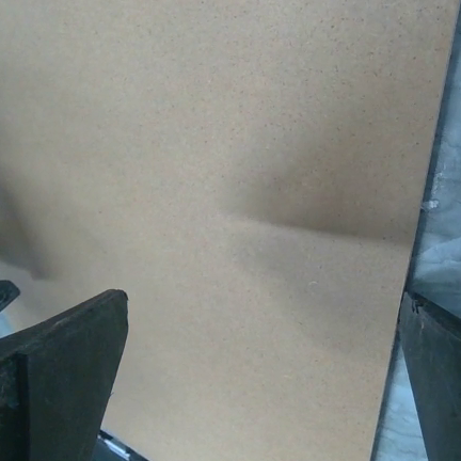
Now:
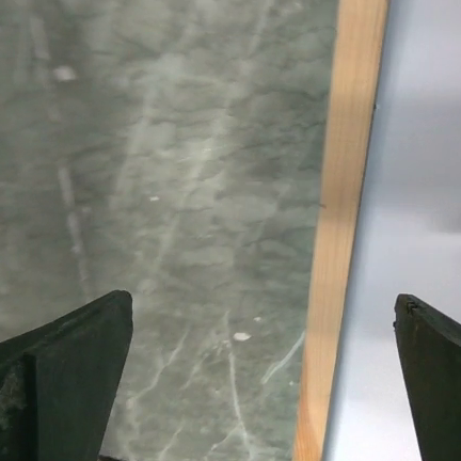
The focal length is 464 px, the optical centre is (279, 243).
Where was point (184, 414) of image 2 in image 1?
[164, 424]
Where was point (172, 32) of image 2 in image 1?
[73, 98]
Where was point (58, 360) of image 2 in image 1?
on the gripper
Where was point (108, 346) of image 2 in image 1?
on the gripper
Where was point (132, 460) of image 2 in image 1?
[144, 455]
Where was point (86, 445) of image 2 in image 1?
on the gripper
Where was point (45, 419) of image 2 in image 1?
on the gripper
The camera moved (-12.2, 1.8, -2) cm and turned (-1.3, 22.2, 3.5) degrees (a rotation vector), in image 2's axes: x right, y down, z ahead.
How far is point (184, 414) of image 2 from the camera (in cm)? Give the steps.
In image 1: (164, 424)
Lens distortion: small
With the camera's turn undone = (164, 424) rotated by (1.3, -22.2, -3.5) degrees = (-42, 460)
Shift in x = -42 - 184 = -226 px
Pixels from centre = -42 - 279 = -321 px
Depth = (focal length × move right - pixels from centre × move ahead) / shift = (464 × (-12.2) - (-321) × (-2)) / (-226) = (-5660.8 - 642) / (-226) = -6302.8 / (-226) = 27.9 cm
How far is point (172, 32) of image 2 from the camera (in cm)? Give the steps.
In image 1: (73, 98)
Lens distortion: small
With the camera's turn undone = (73, 98) rotated by (1.3, -22.2, -3.5) degrees = (-221, 61)
Shift in x = -221 - 172 = -393 px
Pixels from centre = -221 - 279 = -500 px
Depth = (focal length × move right - pixels from centre × move ahead) / shift = (464 × (-12.2) - (-500) × (-2)) / (-393) = (-5660.8 - 1000) / (-393) = -6660.8 / (-393) = 16.9 cm
